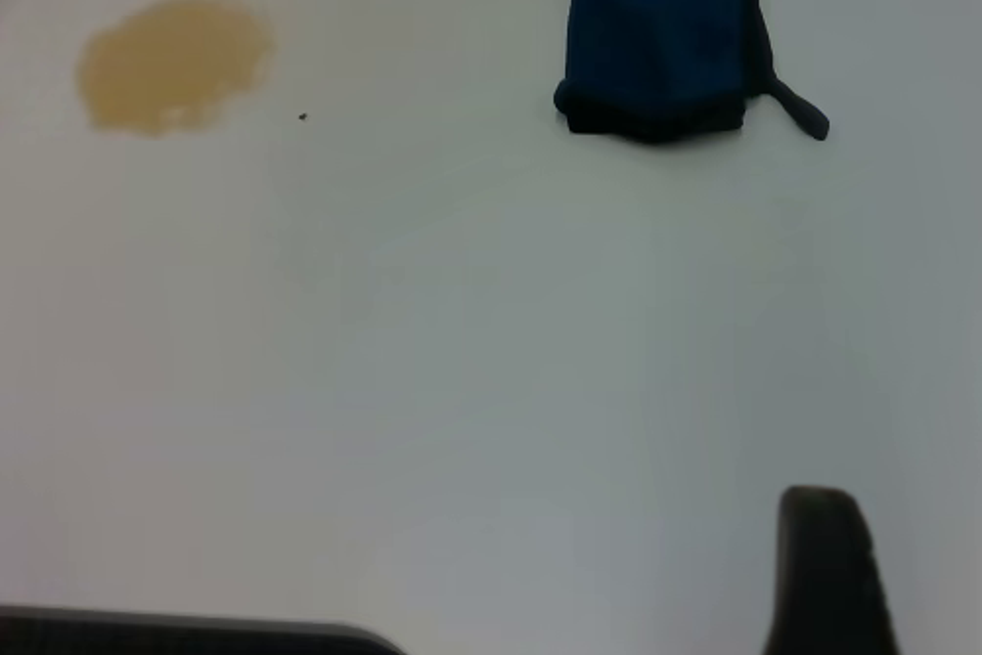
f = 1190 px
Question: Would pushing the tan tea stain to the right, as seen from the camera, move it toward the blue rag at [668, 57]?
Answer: Yes.

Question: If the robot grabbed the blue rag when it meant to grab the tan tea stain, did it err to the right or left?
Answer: Right.

